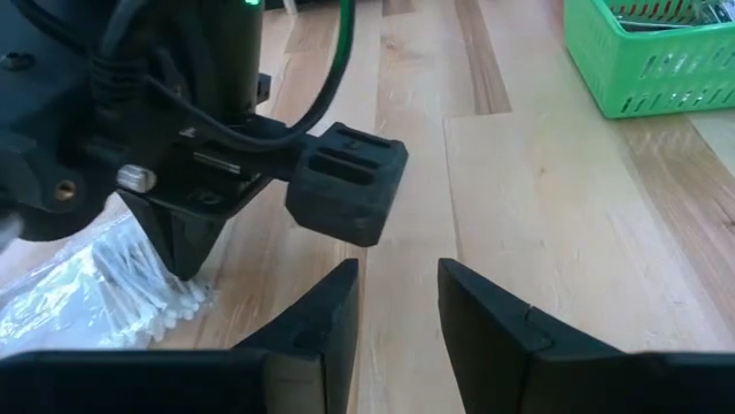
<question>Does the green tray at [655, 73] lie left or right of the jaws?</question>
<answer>right</answer>
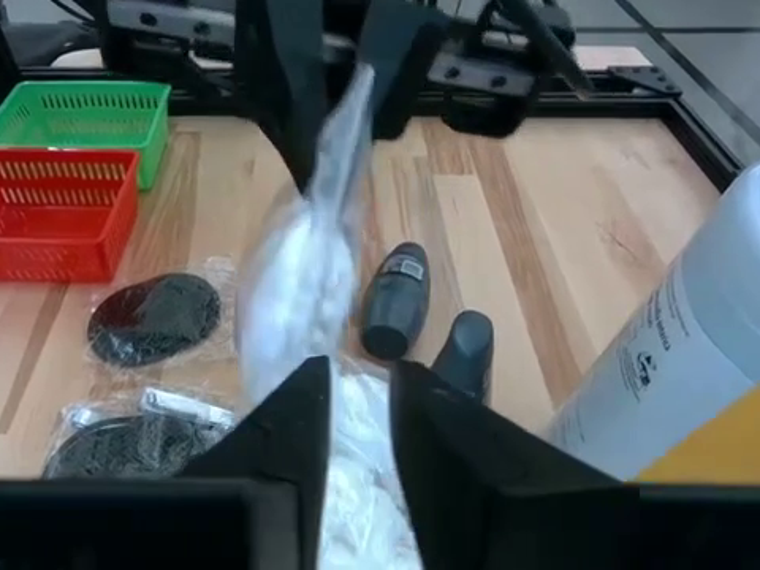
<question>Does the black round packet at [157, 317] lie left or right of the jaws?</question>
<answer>left</answer>
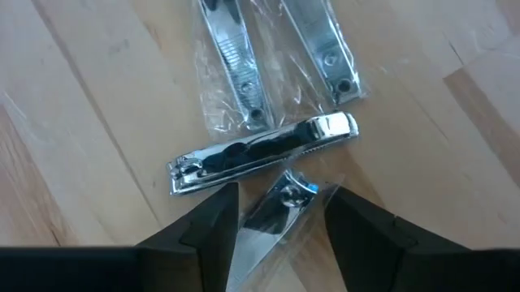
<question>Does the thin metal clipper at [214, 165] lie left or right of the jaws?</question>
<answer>left</answer>
